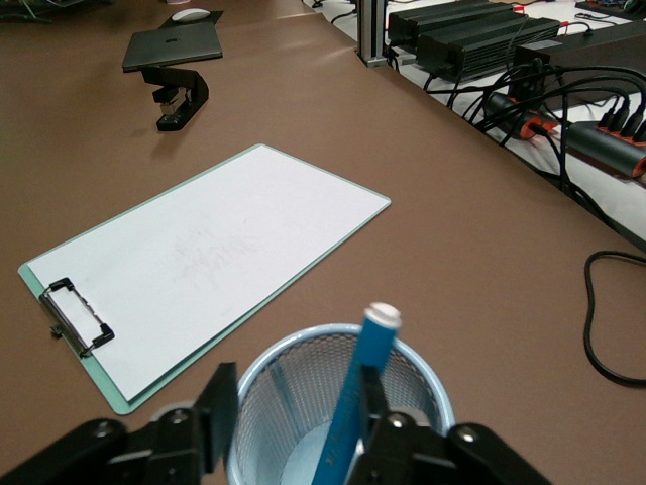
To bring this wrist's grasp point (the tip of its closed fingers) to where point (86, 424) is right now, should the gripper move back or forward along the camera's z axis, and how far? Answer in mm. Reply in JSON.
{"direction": "back", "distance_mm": 54}

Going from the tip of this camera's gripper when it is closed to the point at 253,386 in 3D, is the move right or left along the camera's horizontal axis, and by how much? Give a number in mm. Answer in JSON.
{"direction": "left", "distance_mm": 20}

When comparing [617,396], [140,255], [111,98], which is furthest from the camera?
[111,98]

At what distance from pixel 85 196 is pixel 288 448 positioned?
40.6 cm

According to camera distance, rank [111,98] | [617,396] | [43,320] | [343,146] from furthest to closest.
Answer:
1. [111,98]
2. [343,146]
3. [43,320]
4. [617,396]

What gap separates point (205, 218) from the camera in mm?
411

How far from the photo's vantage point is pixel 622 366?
261 millimetres

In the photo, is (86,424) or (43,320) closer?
(86,424)

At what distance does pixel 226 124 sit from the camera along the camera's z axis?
0.591 metres

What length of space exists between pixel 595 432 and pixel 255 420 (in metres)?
0.203

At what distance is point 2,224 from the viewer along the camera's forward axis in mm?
430

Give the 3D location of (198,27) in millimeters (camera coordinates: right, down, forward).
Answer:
(-336, -573, 1026)

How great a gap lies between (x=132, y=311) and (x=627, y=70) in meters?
0.559

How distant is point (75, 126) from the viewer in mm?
624

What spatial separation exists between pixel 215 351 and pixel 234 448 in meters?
0.150

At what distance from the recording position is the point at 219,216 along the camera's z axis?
0.413m

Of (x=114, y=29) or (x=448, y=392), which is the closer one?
(x=448, y=392)

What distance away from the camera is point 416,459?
104 mm

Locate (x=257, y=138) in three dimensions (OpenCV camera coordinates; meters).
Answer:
(-0.095, -0.148, 0.547)

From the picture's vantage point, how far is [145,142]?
56.1 centimetres

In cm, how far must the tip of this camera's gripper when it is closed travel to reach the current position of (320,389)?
4.5

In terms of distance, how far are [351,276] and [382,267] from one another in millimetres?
29

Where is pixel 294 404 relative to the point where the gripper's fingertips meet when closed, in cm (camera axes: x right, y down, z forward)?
(-0.5, 2.2, 3.6)

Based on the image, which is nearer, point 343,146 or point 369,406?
point 369,406

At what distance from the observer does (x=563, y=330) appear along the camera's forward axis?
28.5 cm

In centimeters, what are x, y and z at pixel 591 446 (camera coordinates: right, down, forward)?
(15.5, 11.7, 22.5)

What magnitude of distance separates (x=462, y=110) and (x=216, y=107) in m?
0.393
